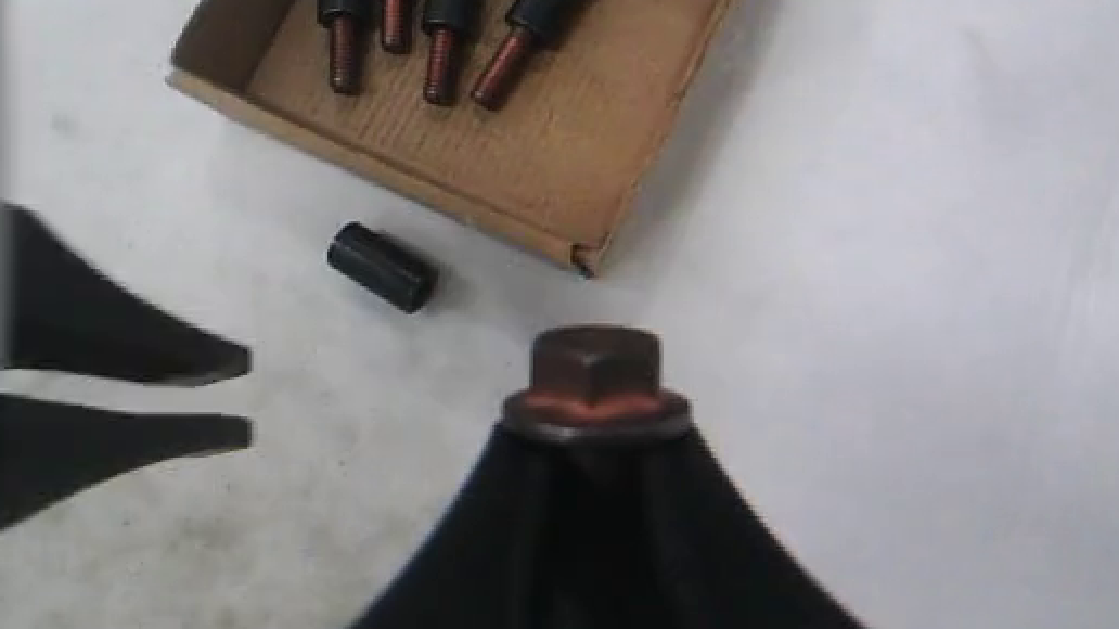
[request] How far should the jaws open to grab the loose black sleeve in m? Leave out the unit.
[reply] 0.019
[request] Say the depth of the loose black sleeve. (Unit: m) Leave out the unit.
[reply] 0.352
[request] nearer the camera? the cardboard box or the copper bolt
[reply] copper bolt
